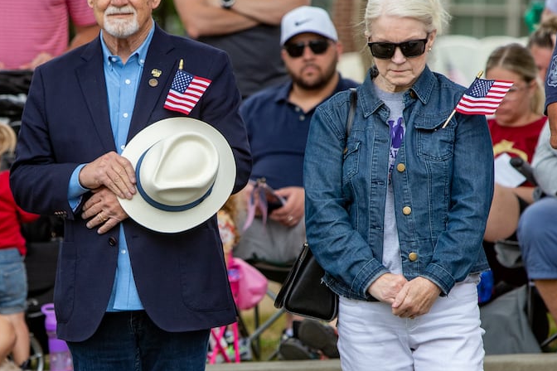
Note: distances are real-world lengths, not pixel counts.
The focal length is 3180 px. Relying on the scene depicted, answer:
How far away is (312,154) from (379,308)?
56 cm

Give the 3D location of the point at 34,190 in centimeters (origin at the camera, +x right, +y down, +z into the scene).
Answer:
(-77, 2, 1003)

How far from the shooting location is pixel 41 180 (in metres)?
10.0

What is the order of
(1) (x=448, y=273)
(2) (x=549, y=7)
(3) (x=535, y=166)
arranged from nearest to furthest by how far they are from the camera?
(1) (x=448, y=273) → (3) (x=535, y=166) → (2) (x=549, y=7)

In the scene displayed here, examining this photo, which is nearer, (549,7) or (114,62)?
(114,62)

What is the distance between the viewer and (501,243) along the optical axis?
611 inches

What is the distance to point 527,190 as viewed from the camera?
1581cm

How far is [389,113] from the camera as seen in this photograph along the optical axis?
997 centimetres

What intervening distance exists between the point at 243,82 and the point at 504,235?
334 centimetres

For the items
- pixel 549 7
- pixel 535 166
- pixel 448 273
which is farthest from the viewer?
pixel 549 7

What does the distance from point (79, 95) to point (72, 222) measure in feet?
1.34

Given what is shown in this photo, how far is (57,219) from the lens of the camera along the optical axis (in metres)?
15.9

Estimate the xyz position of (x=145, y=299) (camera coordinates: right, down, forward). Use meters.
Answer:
(-0.41, 0.35, 9.90)

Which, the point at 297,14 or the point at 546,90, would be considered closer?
the point at 546,90

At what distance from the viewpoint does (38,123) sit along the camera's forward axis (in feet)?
33.7

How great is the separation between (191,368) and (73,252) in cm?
53

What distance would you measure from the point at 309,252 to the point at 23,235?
6151mm

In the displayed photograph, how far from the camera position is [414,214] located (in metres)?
9.81

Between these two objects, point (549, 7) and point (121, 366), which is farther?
point (549, 7)

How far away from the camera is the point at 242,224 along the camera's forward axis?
1572 centimetres

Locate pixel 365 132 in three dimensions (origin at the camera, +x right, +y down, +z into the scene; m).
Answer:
(0.27, -0.16, 9.93)

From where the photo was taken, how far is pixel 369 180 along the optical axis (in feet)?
32.4

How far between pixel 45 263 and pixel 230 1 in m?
2.43
